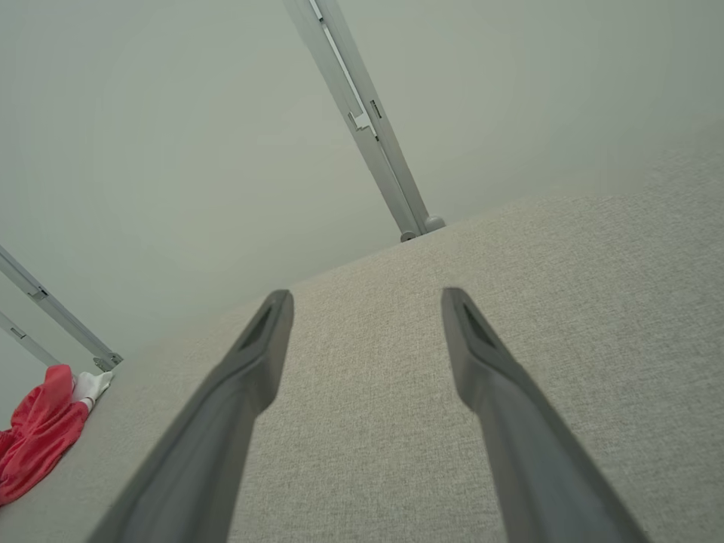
Query: What depth does the camera see the garment @ (23, 452) at (cm)? Just the number.
Result: 42.6
Query: What depth does the camera see the surface at (424, 359) at (cm)? Just the number.
Result: 28.9
Query: What depth does the camera see the surface at (633, 157) at (cm)? Just the number.
Result: 40.7
Query: What depth does the camera see the surface at (698, 72) at (cm)? Just the number.
Result: 60.4
Query: What depth does the camera see the surface at (284, 514) at (cm)? Just the number.
Result: 24.1
Query: What depth does the camera see the surface at (688, 32) at (cm)? Just the number.
Result: 57.7
Query: In this photo, does the surface at (222, 122) lie less than 40 cm from the point the shot was taken from? True or false?
Result: false
Query: Distance of the surface at (70, 468) from the lens (cm)? Just the number.
Result: 41.6
